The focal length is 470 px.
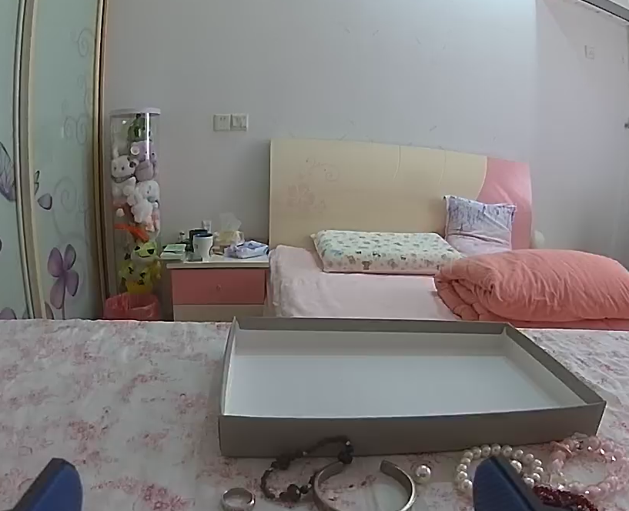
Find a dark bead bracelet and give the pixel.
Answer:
[291,475]

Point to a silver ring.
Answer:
(239, 502)

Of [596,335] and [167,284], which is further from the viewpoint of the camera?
[167,284]

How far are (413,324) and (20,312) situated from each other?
1.457 m

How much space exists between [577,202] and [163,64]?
254.9cm

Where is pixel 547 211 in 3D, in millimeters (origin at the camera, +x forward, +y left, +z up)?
(2676, -1432, 316)

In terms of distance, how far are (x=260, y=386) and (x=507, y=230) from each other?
232.6 cm

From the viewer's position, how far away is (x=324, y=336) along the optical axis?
1.678 ft

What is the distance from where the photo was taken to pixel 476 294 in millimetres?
1513

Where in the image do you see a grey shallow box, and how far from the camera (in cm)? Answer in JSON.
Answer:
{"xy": [404, 435], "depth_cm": 31.8}

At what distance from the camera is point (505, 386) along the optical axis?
1.443 ft

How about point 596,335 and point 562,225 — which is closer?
point 596,335

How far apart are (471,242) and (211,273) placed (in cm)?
131.6

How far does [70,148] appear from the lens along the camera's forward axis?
186.6 cm

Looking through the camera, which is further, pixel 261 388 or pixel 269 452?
pixel 261 388

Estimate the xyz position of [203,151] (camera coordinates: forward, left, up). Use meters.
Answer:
(2.353, 0.557, 0.547)

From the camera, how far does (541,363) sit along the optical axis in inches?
17.81

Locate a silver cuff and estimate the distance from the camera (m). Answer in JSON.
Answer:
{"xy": [362, 498], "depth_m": 0.274}

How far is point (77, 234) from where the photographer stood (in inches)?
78.27

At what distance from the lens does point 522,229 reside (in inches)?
99.60

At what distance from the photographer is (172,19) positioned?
7.185 feet
